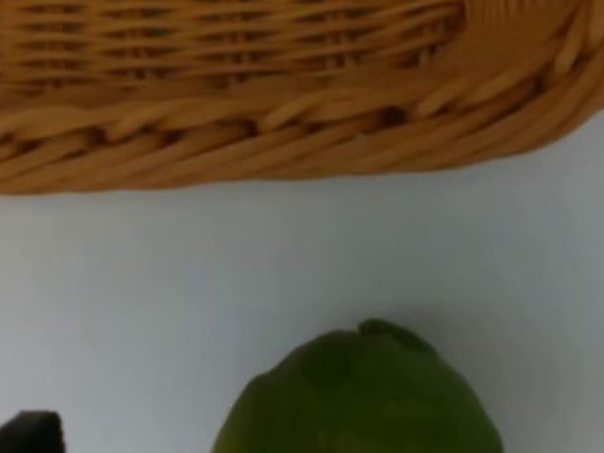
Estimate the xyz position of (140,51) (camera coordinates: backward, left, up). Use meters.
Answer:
(-0.204, 0.043, 0.047)

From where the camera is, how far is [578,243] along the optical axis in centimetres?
20.0

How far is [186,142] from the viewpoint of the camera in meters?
0.148

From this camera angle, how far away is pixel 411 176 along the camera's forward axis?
20.8cm

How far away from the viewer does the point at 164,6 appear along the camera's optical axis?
8.07 inches

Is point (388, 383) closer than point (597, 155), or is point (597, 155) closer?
point (388, 383)

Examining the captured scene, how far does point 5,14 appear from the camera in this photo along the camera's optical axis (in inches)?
8.21

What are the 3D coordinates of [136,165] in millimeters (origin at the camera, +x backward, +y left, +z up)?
(-149, 33, 12)

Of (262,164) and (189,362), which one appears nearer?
(262,164)

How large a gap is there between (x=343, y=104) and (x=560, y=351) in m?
0.096

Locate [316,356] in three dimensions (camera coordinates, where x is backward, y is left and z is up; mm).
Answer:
(-156, -3, -27)

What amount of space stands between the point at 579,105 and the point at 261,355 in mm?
106

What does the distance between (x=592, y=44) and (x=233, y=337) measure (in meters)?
0.116

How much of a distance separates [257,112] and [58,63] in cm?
8.5

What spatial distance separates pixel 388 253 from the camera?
20.5 cm

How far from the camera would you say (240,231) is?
0.211m

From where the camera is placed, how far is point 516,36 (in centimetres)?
16.4

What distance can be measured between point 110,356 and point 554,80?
136mm

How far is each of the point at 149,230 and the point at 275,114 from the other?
0.081m

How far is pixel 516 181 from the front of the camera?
0.671 ft

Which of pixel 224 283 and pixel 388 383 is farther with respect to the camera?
pixel 224 283
